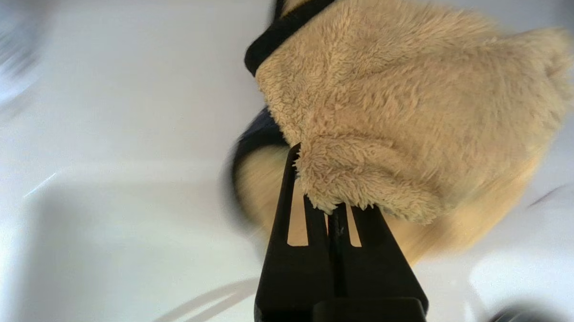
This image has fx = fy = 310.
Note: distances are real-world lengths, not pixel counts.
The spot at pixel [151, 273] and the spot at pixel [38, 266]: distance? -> approx. 3.3in
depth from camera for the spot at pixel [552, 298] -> approx. 8.2in
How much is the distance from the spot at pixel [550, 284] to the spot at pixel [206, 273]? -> approx. 9.5in
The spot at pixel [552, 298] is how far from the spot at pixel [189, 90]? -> approx. 11.1in
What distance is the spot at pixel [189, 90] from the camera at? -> approx. 8.1in
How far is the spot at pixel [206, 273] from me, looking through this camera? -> approx. 9.0in
